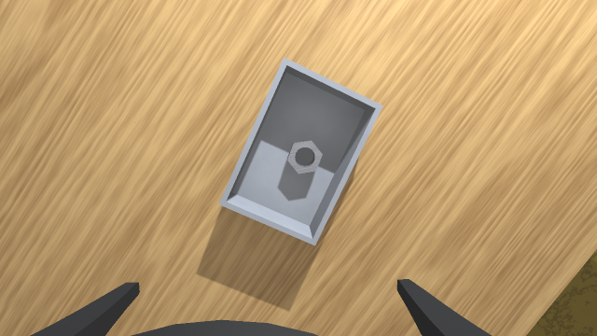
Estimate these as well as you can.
Q: Less than 20 cm from the camera: is that where the bin at pixel 286,124 is?
A: no
Q: Less than 60 cm from the camera: is that where the spot at pixel 178,251 is?
A: yes
Q: Less than 100 cm from the camera: is that where the spot at pixel 182,45 is?
A: yes
Q: Less than 70 cm from the camera: is that where the spot at pixel 274,56 is?
A: yes
Q: Less than 23 cm from the camera: is that where the nut at pixel 312,164 is?
A: no
Q: Less than 80 cm from the camera: is that where the spot at pixel 28,118 is?
A: yes
Q: Need depth of the spot at pixel 76,51 from the camera. I need it in cm.
A: 39.0 cm
